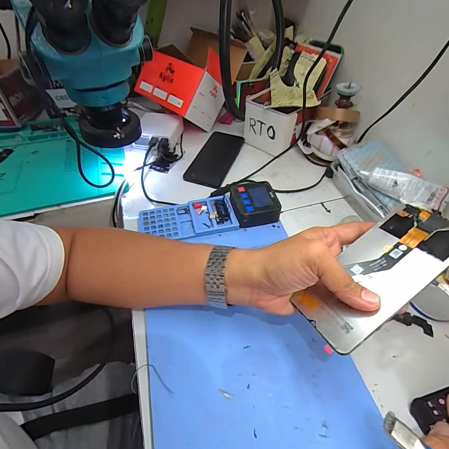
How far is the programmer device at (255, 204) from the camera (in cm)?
42.4
